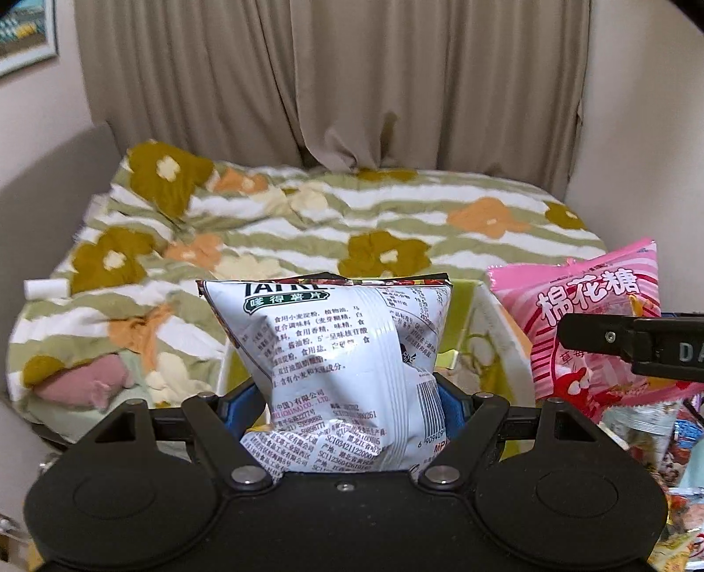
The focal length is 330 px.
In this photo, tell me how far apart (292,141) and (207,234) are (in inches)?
21.69

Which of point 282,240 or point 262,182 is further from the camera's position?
point 262,182

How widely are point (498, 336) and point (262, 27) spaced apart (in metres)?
1.24

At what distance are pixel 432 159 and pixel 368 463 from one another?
1.34 m

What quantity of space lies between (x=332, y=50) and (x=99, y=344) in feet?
3.73

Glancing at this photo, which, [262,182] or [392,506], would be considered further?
[262,182]

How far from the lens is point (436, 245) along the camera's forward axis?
831mm

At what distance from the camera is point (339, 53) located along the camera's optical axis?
2.981 ft

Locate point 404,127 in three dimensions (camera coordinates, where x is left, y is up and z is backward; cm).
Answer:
(-21.5, 65.6, -109.2)

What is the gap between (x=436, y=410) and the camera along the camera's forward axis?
112 millimetres

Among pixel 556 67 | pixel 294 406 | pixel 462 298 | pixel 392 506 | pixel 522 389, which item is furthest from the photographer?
pixel 556 67

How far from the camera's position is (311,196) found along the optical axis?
3.206ft

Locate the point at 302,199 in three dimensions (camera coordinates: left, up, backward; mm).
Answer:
(137, 318, -967)

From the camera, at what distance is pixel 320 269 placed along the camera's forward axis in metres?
0.79

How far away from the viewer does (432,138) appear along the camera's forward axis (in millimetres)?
1155

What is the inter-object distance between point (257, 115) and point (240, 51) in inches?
11.30

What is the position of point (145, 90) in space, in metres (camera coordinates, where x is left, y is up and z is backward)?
(0.832, 0.881, -0.954)

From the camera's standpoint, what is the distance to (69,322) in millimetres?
526

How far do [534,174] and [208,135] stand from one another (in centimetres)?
141.1

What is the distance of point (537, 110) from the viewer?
99.6 cm

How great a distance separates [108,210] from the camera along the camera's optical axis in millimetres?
859

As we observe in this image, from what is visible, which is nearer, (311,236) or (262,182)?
(311,236)

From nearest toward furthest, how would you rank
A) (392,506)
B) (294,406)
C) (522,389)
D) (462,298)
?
(392,506) → (294,406) → (522,389) → (462,298)
